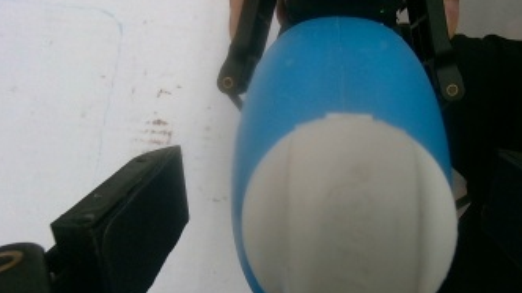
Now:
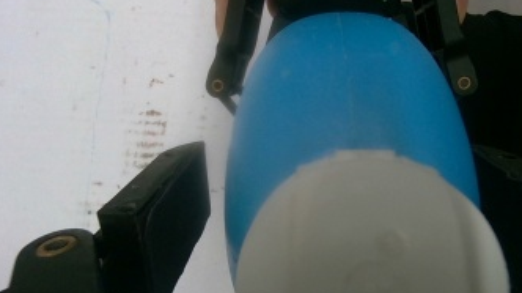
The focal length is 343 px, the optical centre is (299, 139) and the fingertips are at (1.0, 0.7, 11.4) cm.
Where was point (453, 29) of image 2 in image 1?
[443, 41]
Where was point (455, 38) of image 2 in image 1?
[444, 49]
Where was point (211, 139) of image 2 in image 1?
[214, 150]
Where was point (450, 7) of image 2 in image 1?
[440, 21]
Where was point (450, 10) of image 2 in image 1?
[440, 23]
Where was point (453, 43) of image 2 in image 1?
[442, 53]
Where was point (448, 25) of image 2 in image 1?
[438, 38]
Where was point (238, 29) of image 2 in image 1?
[249, 32]
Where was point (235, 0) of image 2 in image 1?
[248, 7]
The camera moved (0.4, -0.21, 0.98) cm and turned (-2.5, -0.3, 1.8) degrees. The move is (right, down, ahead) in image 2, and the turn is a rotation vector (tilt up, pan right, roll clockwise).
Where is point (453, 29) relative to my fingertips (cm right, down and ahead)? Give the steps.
In image 1: (443, 41)
Lens distortion: small
Corrected for the turn = (443, 41) rotated by (2.5, 0.3, -1.8) degrees = (444, 20)
Shift in x = 444 - 453 = -9 px, too small to triangulate
Depth by eye: about 14.4 cm
Right of the camera: about 6.6 cm
Down from the camera: about -4.7 cm
From the fingertips = (right, down, depth) - fingertips = (6.6, -4.7, 14.4) - (1.0, 0.7, 11.4) = (5.6, -5.4, 3.0) cm
Would closing now pinch that exact spot? no
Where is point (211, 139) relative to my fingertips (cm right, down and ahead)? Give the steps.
In image 1: (214, 150)
Lens distortion: small
Corrected for the turn = (214, 150) rotated by (2.5, 0.3, -1.8) degrees = (216, 138)
Shift in x = 216 - 211 = 5 px, too small to triangulate
Depth by eye: about 35.8 cm
Right of the camera = (x - centre x) * depth / focal length = (211 - 299) * 35.8 / 343 = -9.2 cm
Down from the camera = (y - centre y) * depth / focal length = (139 - 139) * 35.8 / 343 = 0.0 cm
From the fingertips = (right, down, depth) - fingertips = (-9.2, 0.0, 35.8) - (1.0, 0.7, 11.4) = (-10.2, -0.7, 24.4) cm
Would closing now pinch that exact spot? no
